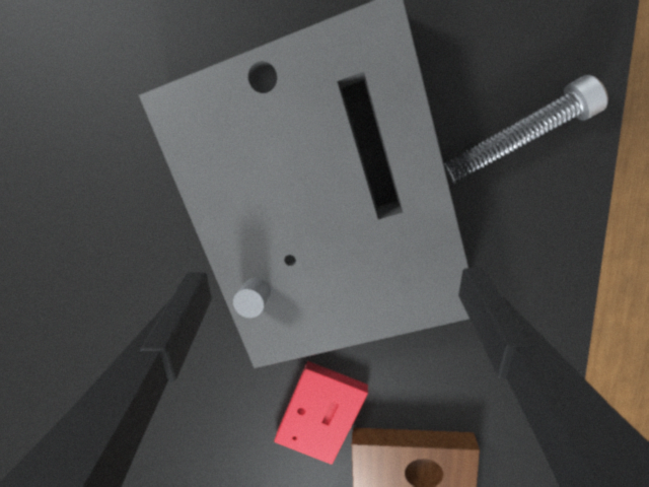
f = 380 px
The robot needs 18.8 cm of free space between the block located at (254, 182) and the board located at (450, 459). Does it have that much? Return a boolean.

false

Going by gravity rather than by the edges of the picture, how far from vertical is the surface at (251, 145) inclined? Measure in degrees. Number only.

90

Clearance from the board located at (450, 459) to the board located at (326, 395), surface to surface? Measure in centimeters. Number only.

0.5

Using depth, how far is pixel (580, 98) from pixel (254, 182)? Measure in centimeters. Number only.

21.0

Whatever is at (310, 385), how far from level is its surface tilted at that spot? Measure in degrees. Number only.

0

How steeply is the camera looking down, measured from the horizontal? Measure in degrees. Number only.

72

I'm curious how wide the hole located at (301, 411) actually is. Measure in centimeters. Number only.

0.8

